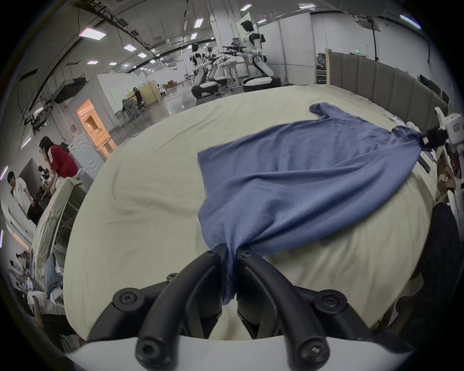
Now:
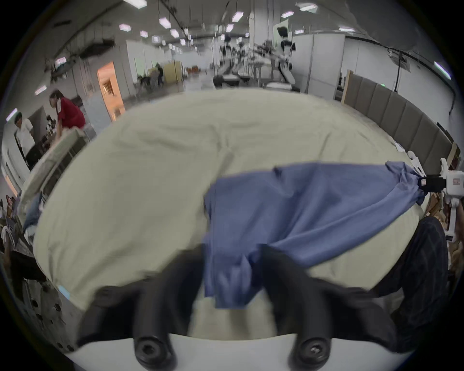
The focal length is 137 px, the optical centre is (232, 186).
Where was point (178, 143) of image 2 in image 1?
[178, 199]
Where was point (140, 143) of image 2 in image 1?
[137, 201]
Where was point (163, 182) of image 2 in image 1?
[179, 257]
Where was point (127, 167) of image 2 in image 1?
[133, 237]
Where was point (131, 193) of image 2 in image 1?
[150, 273]
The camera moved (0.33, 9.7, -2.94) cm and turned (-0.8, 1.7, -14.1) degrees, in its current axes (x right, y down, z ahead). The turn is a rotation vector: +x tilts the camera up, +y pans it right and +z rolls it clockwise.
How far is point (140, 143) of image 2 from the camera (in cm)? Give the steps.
Same point in image 1: (137, 201)
Lens distortion: too large to triangulate
Depth by eye ~ 33.0 cm
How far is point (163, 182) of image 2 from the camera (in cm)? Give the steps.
Same point in image 1: (179, 257)
Lens distortion: too large to triangulate
Depth by eye ~ 22.3 cm
